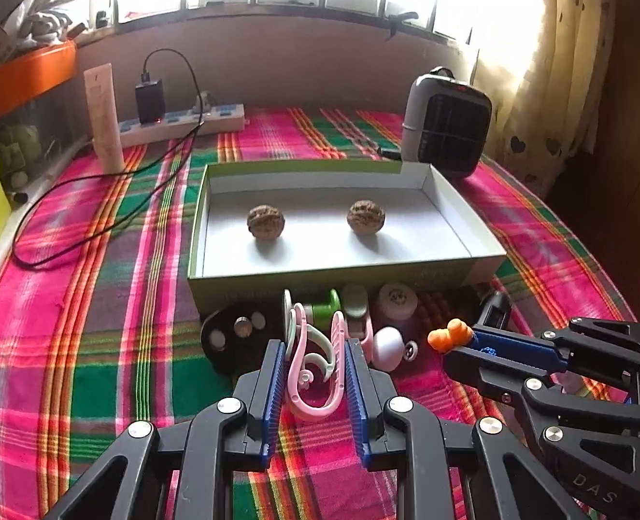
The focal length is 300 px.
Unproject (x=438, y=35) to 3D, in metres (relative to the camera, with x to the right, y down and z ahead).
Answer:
(0.295, -0.558, 0.536)

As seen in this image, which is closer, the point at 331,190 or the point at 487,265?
the point at 487,265

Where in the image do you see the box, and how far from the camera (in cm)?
[341, 276], 18.4 cm

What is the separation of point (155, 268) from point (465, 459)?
0.229m

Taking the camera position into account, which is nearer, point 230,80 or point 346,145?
point 346,145

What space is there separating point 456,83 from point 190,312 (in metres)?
0.374

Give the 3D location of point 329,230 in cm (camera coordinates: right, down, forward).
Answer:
(0.8, -2.5, 25.7)

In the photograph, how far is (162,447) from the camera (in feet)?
0.196

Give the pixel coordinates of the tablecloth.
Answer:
(71,330)

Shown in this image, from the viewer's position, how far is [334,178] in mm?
299

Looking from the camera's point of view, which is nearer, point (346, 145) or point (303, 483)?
point (303, 483)

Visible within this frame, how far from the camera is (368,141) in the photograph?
429mm

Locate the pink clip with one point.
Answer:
(315, 369)

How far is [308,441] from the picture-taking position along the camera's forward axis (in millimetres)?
136

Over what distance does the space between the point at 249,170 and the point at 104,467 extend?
0.871ft

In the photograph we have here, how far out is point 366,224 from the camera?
0.242 meters

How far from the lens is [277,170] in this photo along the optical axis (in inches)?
10.98

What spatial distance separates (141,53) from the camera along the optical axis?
15.37 inches

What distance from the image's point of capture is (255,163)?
26.8 centimetres

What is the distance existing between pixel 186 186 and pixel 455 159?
0.329 metres
